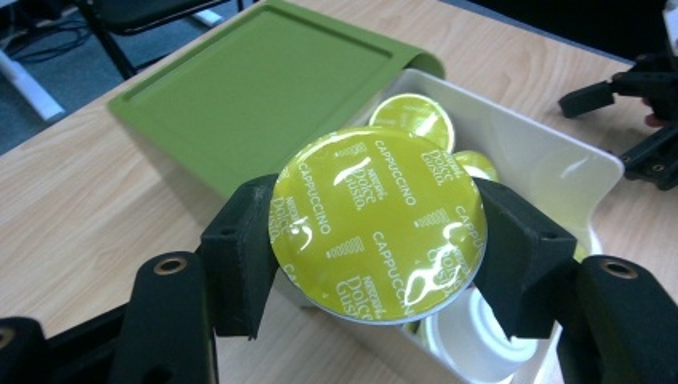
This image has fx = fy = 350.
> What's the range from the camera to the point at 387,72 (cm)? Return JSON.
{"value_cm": 19.2}
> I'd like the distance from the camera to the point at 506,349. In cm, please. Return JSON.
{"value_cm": 15.2}
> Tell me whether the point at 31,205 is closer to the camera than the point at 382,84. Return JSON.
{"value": false}
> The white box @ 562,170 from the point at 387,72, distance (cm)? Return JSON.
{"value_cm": 11.0}
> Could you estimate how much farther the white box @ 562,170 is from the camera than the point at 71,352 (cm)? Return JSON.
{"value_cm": 12.8}
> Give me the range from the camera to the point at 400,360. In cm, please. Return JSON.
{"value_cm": 18.5}
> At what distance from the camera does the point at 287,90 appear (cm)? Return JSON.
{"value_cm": 19.2}
